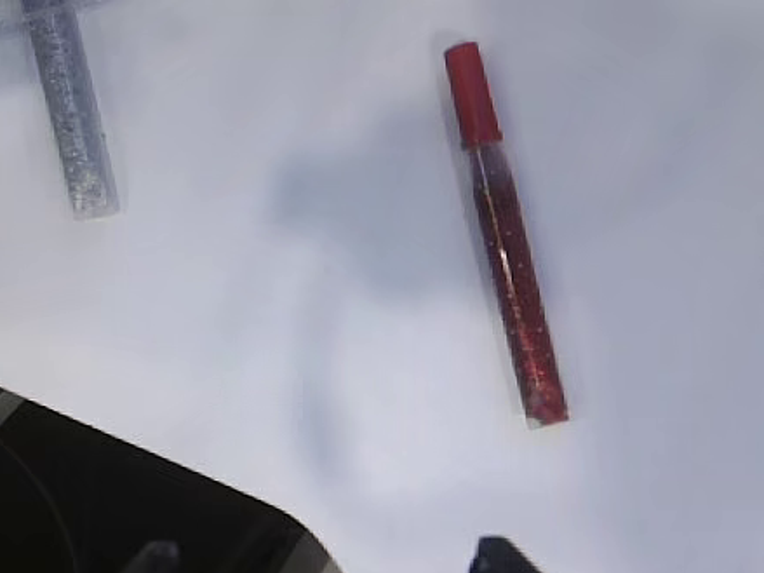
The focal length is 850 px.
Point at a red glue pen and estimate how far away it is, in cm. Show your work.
Pixel: (507, 244)
Edge pixels: (458, 43), (548, 423)
Size in pixels = √((548 - 458)² + (423 - 43)²) = 391 px
True size ≈ 12.9 cm
Distance from the camera = focal length · true size / size in pixels = 850 · 12.9 / 391 = 28.0 cm
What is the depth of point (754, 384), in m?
0.29
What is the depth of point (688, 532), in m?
0.30
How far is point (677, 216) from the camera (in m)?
0.29
